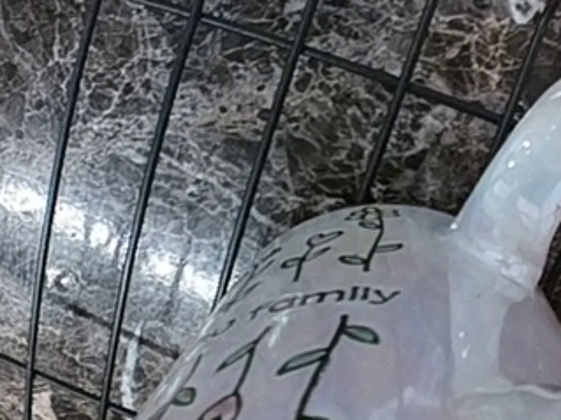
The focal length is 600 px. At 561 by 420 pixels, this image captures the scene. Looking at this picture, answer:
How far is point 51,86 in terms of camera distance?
177 millimetres

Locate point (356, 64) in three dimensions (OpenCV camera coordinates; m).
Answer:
(0.020, -0.039, 0.156)

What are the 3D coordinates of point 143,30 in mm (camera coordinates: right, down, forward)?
(-40, -51, 166)

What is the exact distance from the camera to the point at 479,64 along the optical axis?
0.149 metres

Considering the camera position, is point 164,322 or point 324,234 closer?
point 324,234

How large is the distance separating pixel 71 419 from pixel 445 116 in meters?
0.170

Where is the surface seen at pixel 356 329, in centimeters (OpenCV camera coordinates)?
(1.1, 1.8, 9.0)

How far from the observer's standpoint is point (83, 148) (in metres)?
0.180

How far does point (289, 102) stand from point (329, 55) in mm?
17

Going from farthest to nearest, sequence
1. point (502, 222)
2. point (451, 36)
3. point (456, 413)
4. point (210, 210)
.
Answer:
1. point (210, 210)
2. point (451, 36)
3. point (502, 222)
4. point (456, 413)

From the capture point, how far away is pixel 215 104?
167 mm

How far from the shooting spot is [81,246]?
0.189 m

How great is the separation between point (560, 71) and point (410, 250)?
0.072 metres

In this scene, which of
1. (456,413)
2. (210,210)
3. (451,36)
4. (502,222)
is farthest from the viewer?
(210,210)

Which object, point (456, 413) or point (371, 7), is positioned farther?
point (371, 7)

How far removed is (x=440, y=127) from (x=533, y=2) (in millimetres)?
42

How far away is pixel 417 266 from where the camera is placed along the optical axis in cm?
11.0

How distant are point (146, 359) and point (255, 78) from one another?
0.098m

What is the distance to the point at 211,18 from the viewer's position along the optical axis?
0.161 meters

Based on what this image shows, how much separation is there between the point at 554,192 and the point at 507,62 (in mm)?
55

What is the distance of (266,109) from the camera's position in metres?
0.165

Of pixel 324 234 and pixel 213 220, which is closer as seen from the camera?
pixel 324 234

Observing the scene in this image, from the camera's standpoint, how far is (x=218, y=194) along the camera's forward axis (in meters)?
0.174
